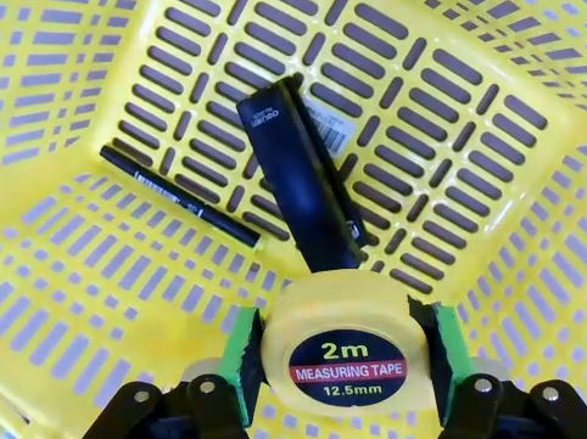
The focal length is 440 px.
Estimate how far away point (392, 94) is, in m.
0.262
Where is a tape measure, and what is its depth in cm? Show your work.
Location: (345, 348)
Edge pixels: (260, 351), (424, 335)
Span in pixels = sqrt((424 - 260)^2 + (351 - 335)^2) = 165 px
Physical span ≈ 4.9 cm
Distance from the camera = focal length * physical span / span in pixels = 440 * 4.9 / 165 = 13.1 cm
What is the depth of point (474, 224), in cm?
28.6
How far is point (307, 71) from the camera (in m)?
0.259
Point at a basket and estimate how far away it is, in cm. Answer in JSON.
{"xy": [562, 231], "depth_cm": 23.0}
